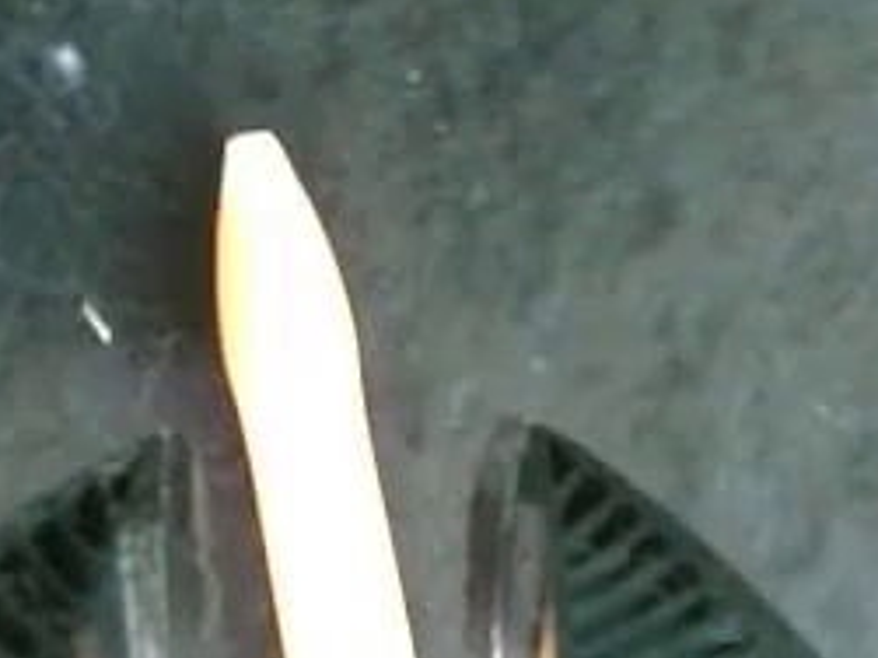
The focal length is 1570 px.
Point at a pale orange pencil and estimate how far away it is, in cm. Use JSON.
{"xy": [288, 309], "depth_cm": 13.6}
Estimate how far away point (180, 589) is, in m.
0.132
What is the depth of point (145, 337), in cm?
14.1
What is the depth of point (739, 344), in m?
0.159
